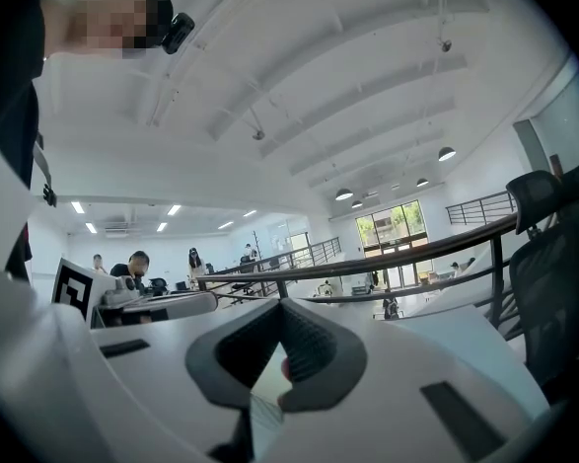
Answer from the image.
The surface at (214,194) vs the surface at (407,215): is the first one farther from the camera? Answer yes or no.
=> No
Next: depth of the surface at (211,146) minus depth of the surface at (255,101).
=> 64 centimetres
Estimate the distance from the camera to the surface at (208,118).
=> 210 centimetres
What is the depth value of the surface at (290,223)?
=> 590 centimetres
